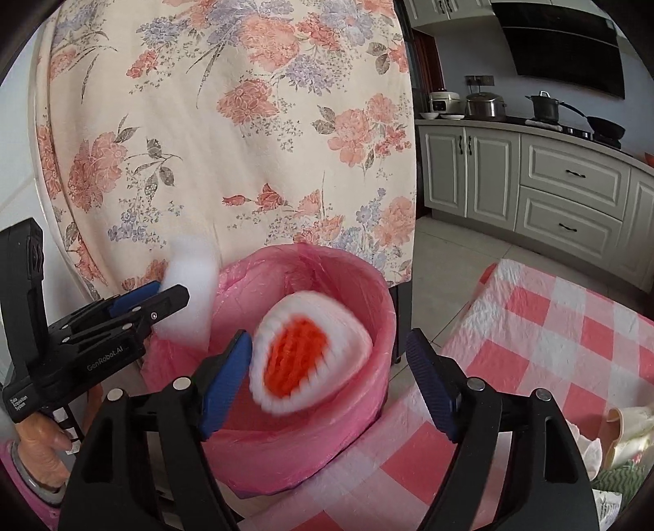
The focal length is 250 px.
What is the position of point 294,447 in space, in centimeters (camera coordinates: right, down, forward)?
(-1.9, 9.7, 11.2)

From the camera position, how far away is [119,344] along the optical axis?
0.098m

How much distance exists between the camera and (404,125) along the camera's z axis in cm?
46.4

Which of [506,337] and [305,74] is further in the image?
[305,74]

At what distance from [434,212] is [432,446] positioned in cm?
195.4

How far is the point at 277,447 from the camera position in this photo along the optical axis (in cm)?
10.8

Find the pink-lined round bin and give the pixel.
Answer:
(368, 327)

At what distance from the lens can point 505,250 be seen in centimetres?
134.6

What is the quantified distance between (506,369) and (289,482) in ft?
0.710

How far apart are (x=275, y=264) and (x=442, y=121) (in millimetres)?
1665

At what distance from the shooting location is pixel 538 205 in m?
1.076

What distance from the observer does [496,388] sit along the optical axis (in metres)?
0.174

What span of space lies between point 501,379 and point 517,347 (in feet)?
0.153

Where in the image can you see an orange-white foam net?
(302,359)

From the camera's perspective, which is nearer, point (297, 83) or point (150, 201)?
point (150, 201)

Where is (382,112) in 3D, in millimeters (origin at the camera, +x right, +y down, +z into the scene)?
(110, -323, 436)

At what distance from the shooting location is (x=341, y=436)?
0.479 feet

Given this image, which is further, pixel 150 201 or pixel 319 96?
pixel 319 96

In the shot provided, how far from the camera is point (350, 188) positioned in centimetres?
45.1
